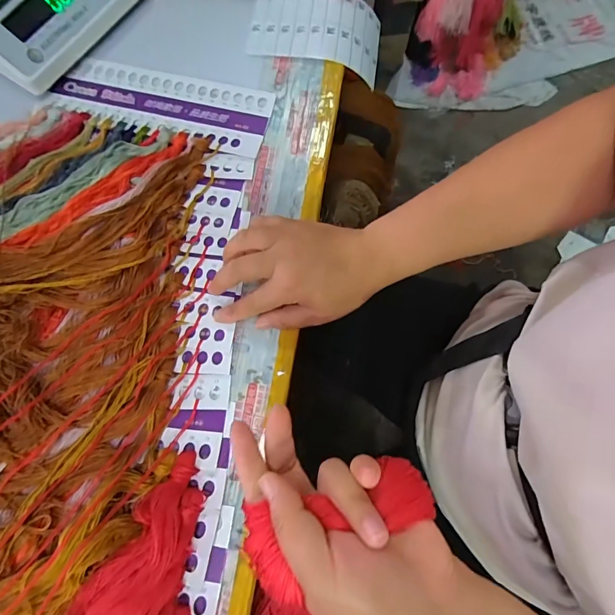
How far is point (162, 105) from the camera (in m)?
0.426
